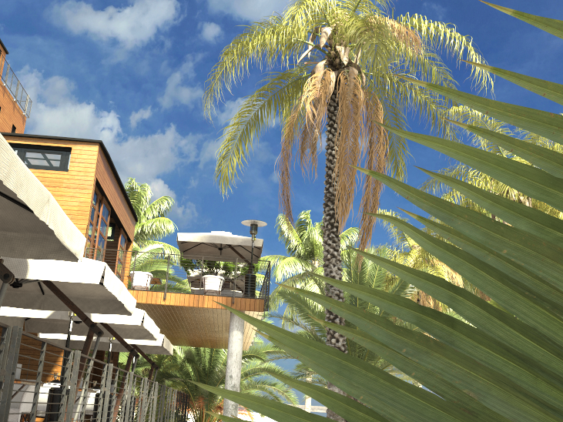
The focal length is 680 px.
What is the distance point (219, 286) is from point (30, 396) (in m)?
10.9

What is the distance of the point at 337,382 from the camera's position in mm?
536

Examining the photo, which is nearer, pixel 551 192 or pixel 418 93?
pixel 551 192

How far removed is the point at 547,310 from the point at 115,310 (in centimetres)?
875

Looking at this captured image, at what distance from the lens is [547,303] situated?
40 centimetres

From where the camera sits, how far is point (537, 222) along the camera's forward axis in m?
0.43

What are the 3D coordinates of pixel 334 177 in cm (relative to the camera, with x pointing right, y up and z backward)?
(114, 72, -1474)

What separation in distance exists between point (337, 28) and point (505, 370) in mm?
15034

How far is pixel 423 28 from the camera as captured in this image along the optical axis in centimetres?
1463

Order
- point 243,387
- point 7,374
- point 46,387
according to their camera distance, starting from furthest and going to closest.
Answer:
point 243,387, point 46,387, point 7,374

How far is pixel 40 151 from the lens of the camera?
17.8m

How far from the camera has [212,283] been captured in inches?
735

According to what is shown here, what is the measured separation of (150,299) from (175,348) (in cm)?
1401

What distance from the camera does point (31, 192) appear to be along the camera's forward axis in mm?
4014

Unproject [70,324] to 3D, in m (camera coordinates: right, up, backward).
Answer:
(-2.83, -1.52, -9.08)

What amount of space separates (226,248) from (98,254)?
12.1ft

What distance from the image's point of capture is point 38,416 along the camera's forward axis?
32.5 feet

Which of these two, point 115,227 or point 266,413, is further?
point 115,227

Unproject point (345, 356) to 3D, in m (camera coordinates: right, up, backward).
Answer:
(0.05, -0.10, -0.50)

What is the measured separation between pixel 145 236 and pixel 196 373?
1509cm

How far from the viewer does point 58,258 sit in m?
5.52

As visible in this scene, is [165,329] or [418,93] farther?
[165,329]

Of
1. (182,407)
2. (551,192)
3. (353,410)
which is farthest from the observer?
(182,407)
